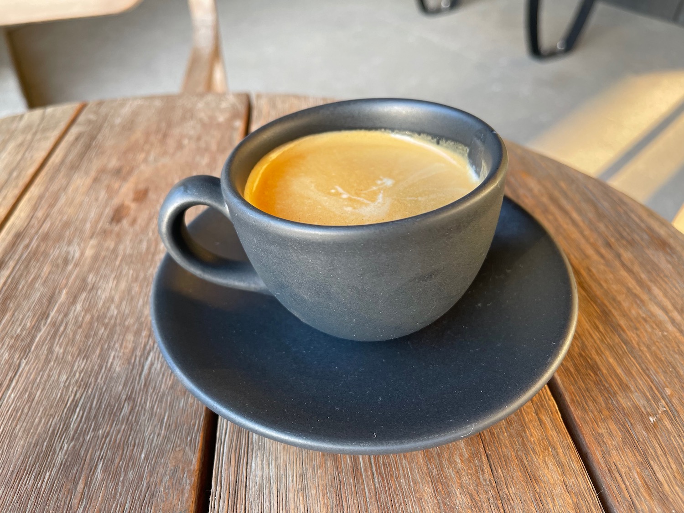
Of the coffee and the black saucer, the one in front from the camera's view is the black saucer.
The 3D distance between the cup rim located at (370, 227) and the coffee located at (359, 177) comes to seven centimetres.
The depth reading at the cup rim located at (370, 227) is twenty-two centimetres.
